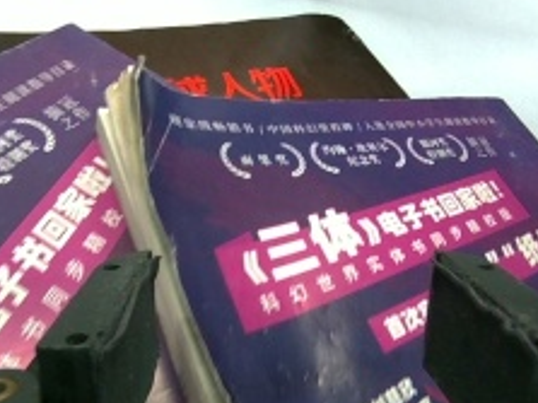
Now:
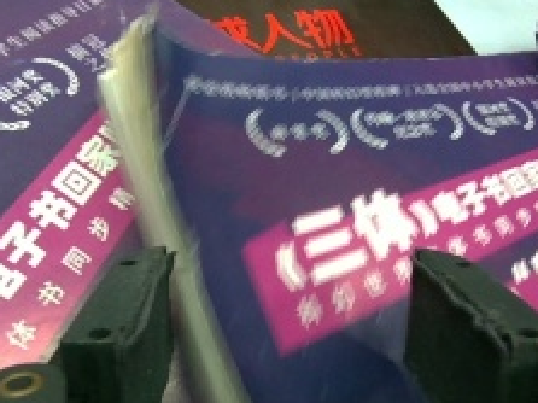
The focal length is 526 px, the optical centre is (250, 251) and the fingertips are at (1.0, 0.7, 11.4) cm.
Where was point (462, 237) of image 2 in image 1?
[401, 248]
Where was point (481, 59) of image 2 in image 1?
[424, 101]
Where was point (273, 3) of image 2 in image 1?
[230, 63]
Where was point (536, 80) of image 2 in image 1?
[471, 121]
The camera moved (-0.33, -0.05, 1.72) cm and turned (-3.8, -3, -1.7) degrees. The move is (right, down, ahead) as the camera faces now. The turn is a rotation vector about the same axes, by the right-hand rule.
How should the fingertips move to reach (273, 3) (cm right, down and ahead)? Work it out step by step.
Same point in image 1: (230, 63)
Lens distortion: small
Corrected for the turn = (230, 63) rotated by (3.8, 3, 1.7) degrees = (264, 23)
Disparity in y = 23 − 3 = 20 px
Pixels from centre = 23 − 251 = -228 px
Depth = (focal length × move down − pixels from centre × move ahead) / disparity = (526 × (-0.05) − (-228) × 1.72) / 20 = (-26.3 − (-392.16)) / 20 = 365.86 / 20 = 18.3 cm
Right of the camera = (x − centre x) × depth / focal length = (273 − 250) × 18.3 / 526 = 0.8 cm
Down from the camera = (y − centre y) × depth / focal length = (3 − 251) × 18.3 / 526 = -8.6 cm
From the fingertips = (right, down, depth) − fingertips = (0.8, -8.6, 18.3) − (1.0, 0.7, 11.4) = (-0.2, -9.3, 6.9) cm
Would closing now pinch that exact spot? no
